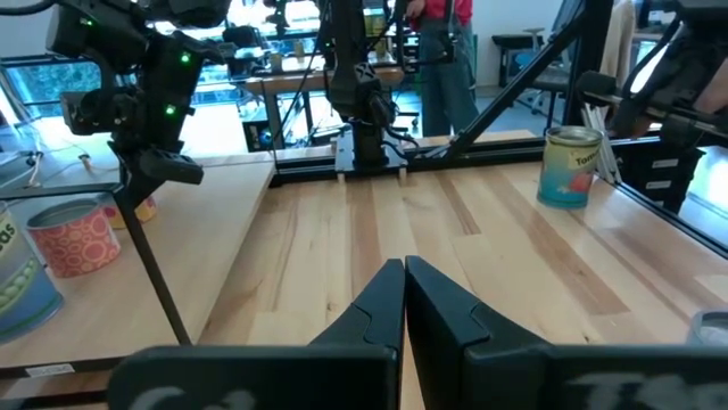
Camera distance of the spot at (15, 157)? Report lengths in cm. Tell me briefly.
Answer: Measured from the camera, the spot at (15, 157) is 304.3 cm away.
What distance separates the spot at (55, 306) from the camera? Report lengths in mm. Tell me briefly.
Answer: The estimated depth of the spot at (55, 306) from the camera is 321 mm.
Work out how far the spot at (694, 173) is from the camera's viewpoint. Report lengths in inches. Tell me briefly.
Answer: Relative to the camera, the spot at (694, 173) sits at a depth of 27.0 in.
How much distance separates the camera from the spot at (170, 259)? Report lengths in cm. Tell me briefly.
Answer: Seen from the camera, the spot at (170, 259) lies at a depth of 38.4 cm.
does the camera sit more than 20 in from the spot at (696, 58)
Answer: no
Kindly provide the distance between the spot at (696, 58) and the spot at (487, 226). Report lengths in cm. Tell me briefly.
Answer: Between the spot at (696, 58) and the spot at (487, 226), the distance is 26.8 cm.
